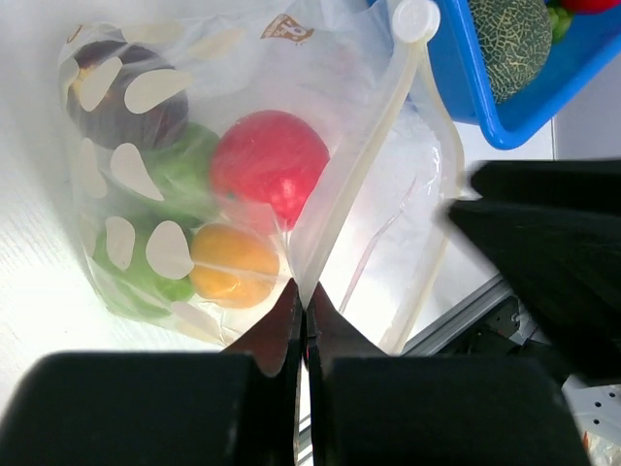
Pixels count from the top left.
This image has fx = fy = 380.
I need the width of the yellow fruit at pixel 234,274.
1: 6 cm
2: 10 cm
1
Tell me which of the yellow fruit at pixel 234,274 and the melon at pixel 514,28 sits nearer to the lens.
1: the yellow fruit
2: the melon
1
